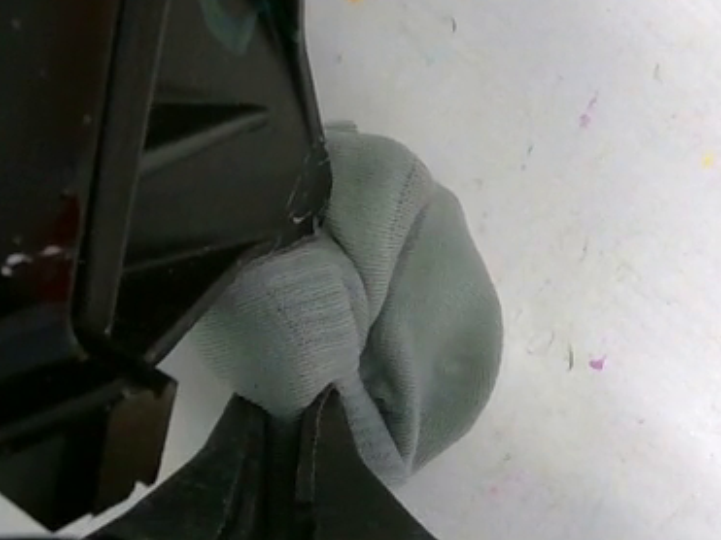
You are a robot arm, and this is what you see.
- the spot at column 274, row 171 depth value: 11.4 cm
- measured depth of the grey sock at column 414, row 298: 14.9 cm
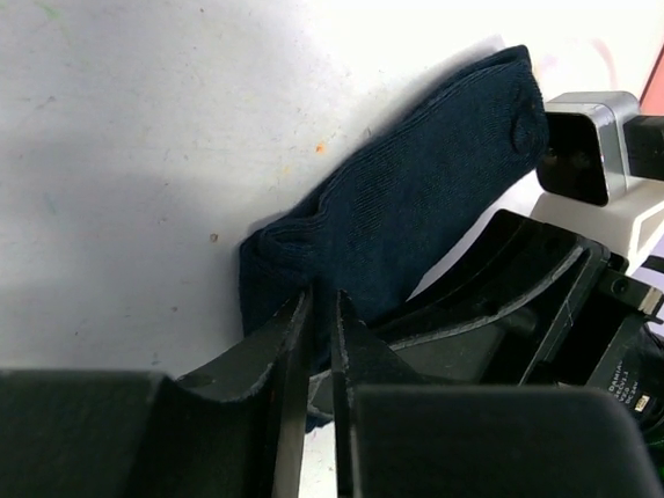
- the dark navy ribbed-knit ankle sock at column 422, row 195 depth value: 17.4 cm
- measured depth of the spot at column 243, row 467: 6.1 cm
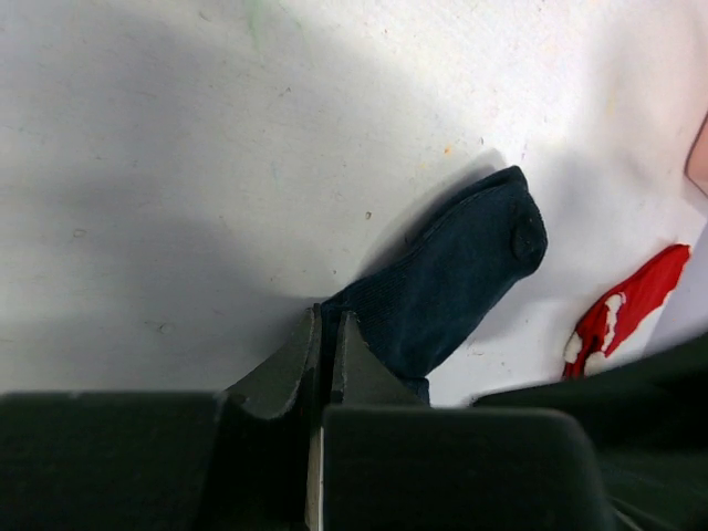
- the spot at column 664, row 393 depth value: 14.8 cm
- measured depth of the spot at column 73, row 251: 9.7 cm
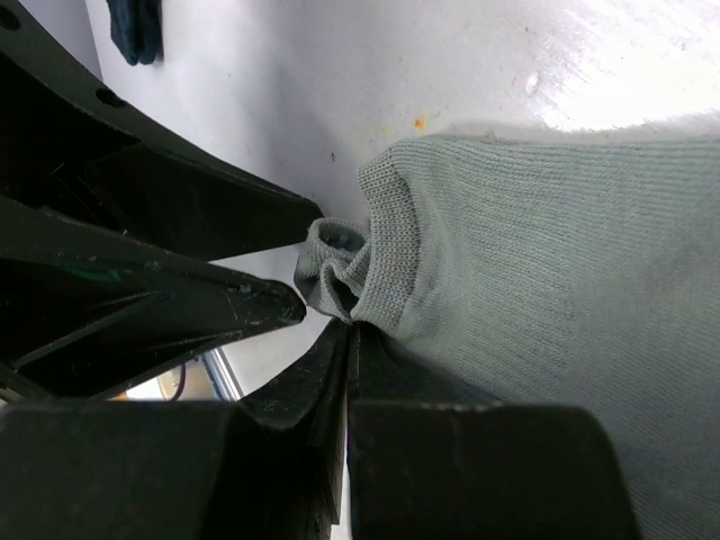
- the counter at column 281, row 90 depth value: 15.4 cm
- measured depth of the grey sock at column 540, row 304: 8.6 cm
